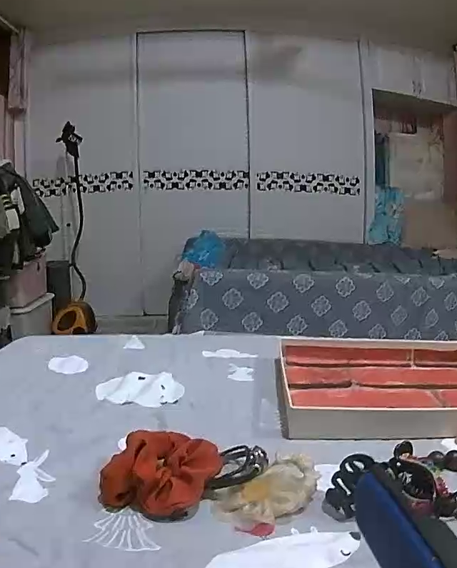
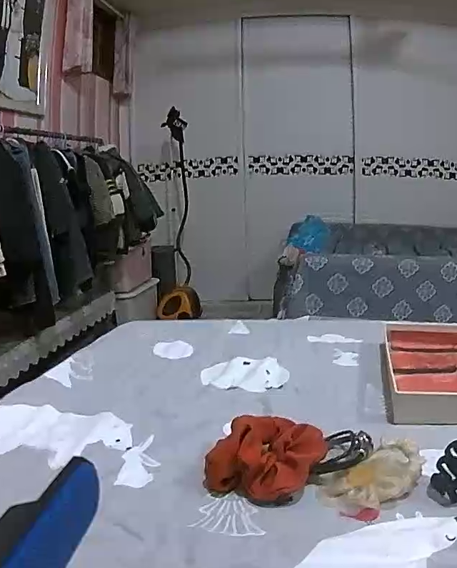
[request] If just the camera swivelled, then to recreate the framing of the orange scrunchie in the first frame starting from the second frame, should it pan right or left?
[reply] Right.
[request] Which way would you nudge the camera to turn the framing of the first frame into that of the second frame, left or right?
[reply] Left.
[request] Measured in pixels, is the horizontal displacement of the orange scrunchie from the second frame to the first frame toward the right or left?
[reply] Left.
